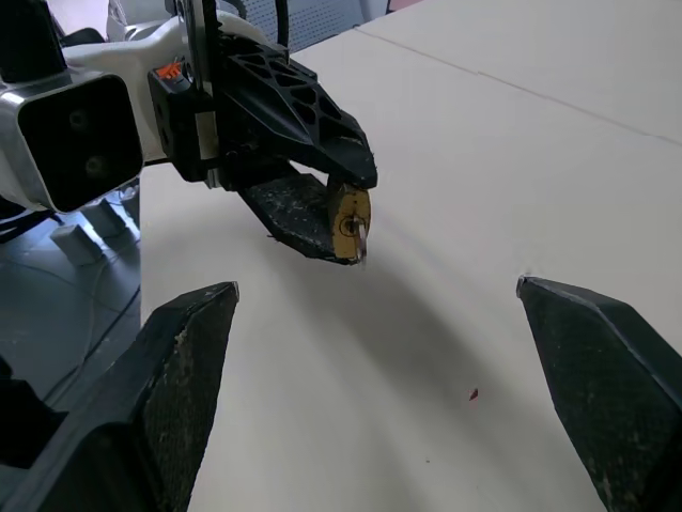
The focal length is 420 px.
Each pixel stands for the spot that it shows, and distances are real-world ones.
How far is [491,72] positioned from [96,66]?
376 millimetres

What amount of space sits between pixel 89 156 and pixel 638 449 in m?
0.18

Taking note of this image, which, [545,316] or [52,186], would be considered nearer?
[545,316]

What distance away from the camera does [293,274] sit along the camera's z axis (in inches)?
10.77

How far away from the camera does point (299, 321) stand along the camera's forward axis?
0.797 ft

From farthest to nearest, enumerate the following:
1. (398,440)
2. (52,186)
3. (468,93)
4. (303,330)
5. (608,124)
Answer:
1. (468,93)
2. (608,124)
3. (303,330)
4. (398,440)
5. (52,186)

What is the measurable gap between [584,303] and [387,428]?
0.13 metres

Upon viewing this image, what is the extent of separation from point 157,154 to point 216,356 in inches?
5.32

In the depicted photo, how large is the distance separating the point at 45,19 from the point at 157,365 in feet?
0.40

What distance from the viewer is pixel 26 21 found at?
0.382ft

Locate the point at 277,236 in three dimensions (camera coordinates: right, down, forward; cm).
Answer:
(-2.5, -0.7, 16.2)

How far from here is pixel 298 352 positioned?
22.7 cm

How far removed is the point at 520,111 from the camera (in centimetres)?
34.7

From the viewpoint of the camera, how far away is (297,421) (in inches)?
7.73

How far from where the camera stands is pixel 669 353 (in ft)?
0.21

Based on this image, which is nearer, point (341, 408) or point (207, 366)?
point (207, 366)

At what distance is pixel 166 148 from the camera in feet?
0.55

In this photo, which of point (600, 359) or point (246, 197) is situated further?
point (246, 197)

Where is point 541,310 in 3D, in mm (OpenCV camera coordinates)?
(44, 12, 92)

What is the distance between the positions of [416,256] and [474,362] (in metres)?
0.08

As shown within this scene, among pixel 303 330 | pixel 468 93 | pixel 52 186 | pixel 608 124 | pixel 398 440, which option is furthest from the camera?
pixel 468 93

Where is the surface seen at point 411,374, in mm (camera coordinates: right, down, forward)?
(33, 57, 198)

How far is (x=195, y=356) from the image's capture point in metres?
0.07
